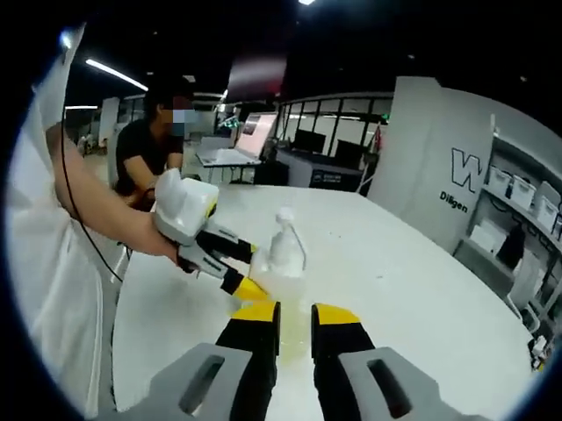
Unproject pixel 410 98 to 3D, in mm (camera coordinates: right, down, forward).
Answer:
(1869, -1839, 1969)

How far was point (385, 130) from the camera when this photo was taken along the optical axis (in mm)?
2447

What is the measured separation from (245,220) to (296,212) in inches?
8.68

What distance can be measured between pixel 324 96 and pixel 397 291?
4.90 metres

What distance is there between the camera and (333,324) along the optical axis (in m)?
0.08

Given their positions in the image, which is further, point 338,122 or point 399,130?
point 338,122

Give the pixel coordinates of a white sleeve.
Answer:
[53,289]

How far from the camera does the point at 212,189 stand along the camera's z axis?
213 millimetres

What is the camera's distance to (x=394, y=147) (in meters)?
2.39

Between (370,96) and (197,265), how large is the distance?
4.27 m

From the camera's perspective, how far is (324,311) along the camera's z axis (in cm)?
9.1

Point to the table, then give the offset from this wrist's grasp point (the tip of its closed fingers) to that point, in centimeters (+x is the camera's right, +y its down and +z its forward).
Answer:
(413,289), offset (33.7, 14.9, 28.2)

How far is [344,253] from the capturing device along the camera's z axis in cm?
52.5

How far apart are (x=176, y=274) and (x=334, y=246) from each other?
43.4 centimetres

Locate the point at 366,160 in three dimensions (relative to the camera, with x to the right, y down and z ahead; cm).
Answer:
(120.7, -90.0, 263.7)

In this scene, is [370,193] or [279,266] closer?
[279,266]

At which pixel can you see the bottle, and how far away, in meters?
(285, 250), 0.231 meters

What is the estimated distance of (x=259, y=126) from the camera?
32.63 inches

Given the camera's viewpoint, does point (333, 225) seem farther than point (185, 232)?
Yes

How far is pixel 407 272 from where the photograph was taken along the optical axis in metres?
0.49
